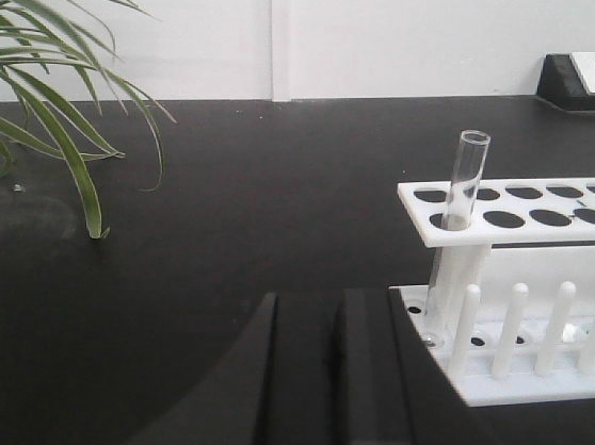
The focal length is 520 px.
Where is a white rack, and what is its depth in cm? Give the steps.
Position in the image: (562, 322)
Edge pixels: (539, 179), (544, 399)
Size in pixels = sqrt((544 - 539)^2 + (399 - 179)^2) = 220 px
Actual size: about 13.7 cm
Depth = focal length * actual size / size in pixels = 520 * 13.7 / 220 = 32.4 cm
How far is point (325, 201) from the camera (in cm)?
51.2
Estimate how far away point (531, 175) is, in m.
0.601
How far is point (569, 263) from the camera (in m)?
0.319
